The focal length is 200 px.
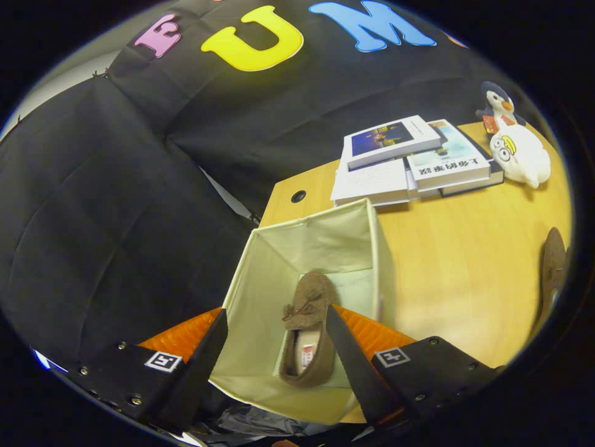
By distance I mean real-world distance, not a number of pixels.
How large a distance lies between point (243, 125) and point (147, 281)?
2.484 ft

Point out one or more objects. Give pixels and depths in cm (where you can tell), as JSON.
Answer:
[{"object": "table", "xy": [463, 261]}, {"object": "cream fabric storage box", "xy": [277, 261], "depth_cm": 34.2}, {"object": "penguin toy", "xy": [496, 102]}, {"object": "white plush toy", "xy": [518, 154]}]

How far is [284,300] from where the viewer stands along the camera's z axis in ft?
1.115

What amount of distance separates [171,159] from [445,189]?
94.5 cm

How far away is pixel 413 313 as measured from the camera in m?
0.250

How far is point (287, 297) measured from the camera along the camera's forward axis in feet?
1.148

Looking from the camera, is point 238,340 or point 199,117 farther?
point 199,117

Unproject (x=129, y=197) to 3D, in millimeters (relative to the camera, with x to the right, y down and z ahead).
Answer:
(-599, -119, 542)

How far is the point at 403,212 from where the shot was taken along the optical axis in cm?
38.0

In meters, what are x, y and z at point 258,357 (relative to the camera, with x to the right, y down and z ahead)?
(-0.056, 0.247, 0.254)

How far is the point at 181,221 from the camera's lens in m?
0.725

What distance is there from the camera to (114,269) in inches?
17.75

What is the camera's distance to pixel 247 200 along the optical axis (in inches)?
40.72

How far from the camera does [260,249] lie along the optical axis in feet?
1.016

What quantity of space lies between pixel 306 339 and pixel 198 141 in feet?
2.925

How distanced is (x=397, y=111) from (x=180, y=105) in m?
0.809

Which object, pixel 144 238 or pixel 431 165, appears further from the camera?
pixel 144 238

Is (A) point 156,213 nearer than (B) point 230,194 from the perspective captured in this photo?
Yes
